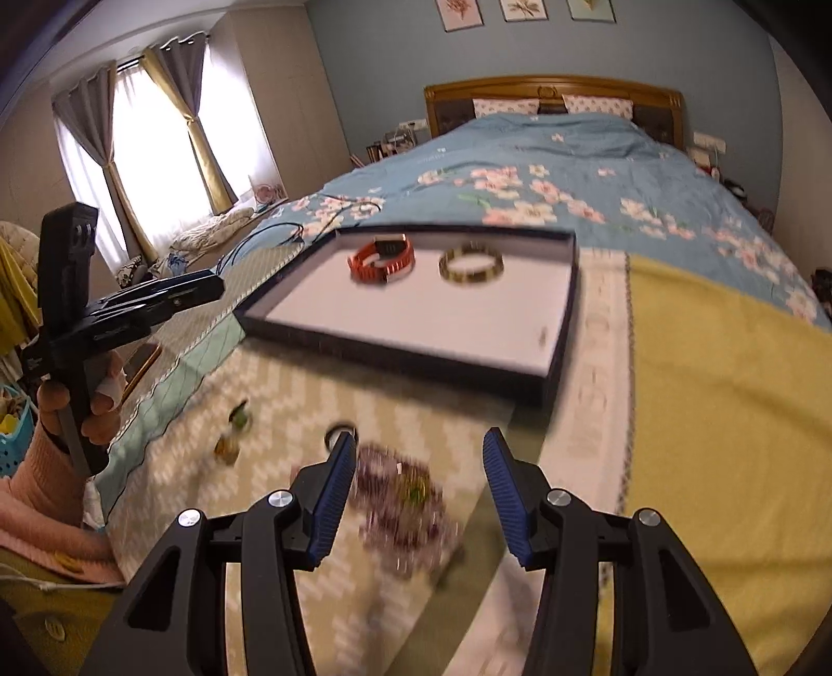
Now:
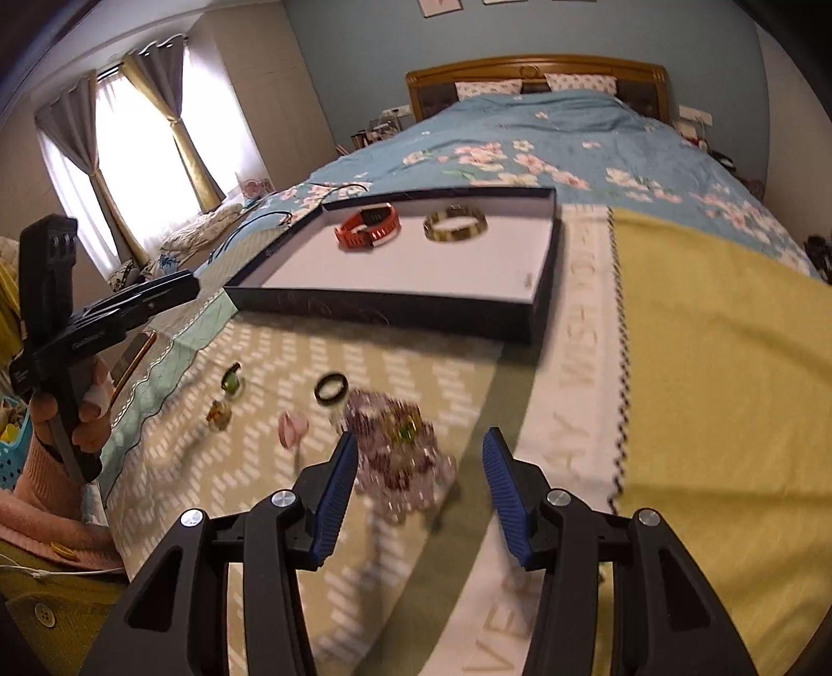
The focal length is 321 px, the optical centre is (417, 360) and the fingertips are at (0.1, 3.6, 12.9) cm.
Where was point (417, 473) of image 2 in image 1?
[425, 533]
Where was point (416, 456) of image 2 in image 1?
[424, 517]
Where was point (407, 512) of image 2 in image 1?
[413, 571]
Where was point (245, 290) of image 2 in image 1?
[253, 318]
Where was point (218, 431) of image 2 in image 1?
[225, 466]
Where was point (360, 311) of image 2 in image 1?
[372, 356]
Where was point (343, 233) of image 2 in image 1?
[357, 265]
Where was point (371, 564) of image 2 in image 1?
[376, 614]
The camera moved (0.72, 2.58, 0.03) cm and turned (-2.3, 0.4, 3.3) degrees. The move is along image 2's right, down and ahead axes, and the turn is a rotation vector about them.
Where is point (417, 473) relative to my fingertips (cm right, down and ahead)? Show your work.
Match in image 1: (425, 533)
Lens distortion: too large to triangulate
Depth ≈ 14.1 cm
Right of the camera ≈ 0.0 cm
Down from the camera ≈ 5.2 cm
Offset = (right, down, depth) - fingertips = (0.0, 5.2, 14.1) - (0.1, 3.6, 12.9) = (-0.1, 1.6, 1.2) cm
Between the fingers? no
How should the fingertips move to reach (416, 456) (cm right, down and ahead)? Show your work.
Match in image 1: (424, 517)
Lens distortion: too large to triangulate
Depth ≈ 14.2 cm
Right of the camera ≈ -0.1 cm
Down from the camera ≈ 4.4 cm
Offset = (right, down, depth) - fingertips = (-0.1, 4.4, 14.2) - (0.1, 3.6, 12.9) = (-0.2, 0.8, 1.3) cm
Between the fingers? maybe
